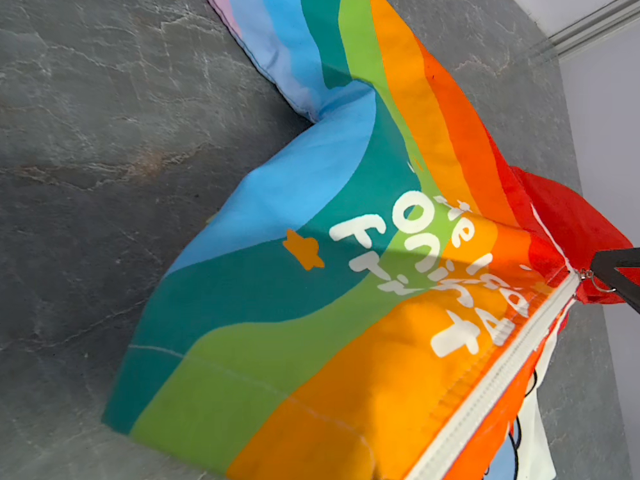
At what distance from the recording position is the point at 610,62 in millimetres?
723

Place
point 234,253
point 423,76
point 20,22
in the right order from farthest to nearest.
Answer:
point 423,76, point 20,22, point 234,253

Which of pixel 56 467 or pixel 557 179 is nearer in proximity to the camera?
pixel 56 467

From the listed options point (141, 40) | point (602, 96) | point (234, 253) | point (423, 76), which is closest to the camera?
point (234, 253)

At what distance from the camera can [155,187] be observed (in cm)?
21.9

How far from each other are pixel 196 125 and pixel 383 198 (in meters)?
0.107

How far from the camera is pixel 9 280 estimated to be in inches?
6.85

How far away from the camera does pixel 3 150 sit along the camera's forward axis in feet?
0.601

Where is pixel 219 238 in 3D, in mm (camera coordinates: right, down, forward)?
(-37, 0, 168)

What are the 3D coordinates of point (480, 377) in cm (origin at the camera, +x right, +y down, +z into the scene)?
(5.0, 4.0, 12.9)

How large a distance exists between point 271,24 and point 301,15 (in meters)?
0.031

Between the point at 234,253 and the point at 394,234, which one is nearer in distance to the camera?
the point at 234,253

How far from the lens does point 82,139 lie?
20.3cm

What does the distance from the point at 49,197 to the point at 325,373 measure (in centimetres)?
14.9

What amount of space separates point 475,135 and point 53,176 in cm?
28.5

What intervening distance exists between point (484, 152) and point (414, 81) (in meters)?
0.077

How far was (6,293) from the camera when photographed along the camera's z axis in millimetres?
172

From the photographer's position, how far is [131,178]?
21.3cm

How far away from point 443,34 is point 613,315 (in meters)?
0.503

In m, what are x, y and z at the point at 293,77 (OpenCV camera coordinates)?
(-0.016, -0.097, 0.288)

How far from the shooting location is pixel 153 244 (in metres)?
0.212

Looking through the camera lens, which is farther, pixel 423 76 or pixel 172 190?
pixel 423 76

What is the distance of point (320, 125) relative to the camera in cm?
24.0
